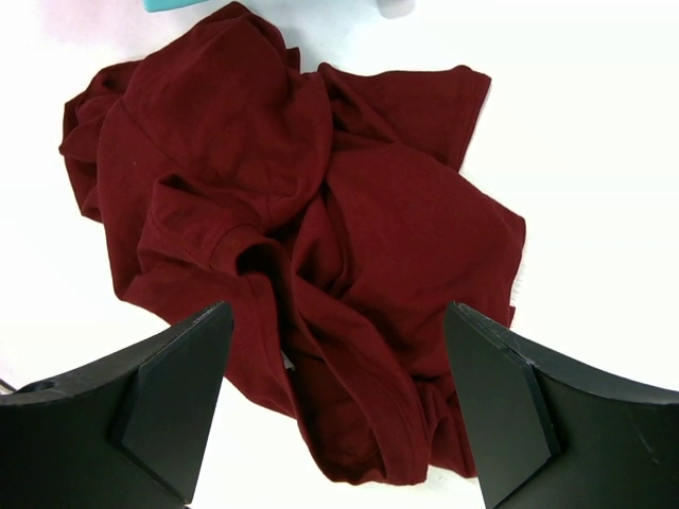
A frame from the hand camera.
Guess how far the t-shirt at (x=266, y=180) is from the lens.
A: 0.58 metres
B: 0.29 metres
B: 0.29 metres
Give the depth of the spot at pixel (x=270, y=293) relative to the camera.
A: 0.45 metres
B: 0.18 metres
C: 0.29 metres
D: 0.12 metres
C: 0.29 metres
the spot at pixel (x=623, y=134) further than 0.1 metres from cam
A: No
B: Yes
B: Yes
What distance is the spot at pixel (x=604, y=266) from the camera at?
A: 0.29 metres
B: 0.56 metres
A: 0.29 metres
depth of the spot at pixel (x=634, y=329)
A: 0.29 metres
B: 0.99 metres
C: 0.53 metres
A: 0.29 metres
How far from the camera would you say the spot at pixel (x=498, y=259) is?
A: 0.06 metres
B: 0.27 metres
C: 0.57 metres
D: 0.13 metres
B: 0.27 metres
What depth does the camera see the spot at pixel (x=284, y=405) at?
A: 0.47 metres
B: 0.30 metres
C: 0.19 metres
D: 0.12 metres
B: 0.30 metres
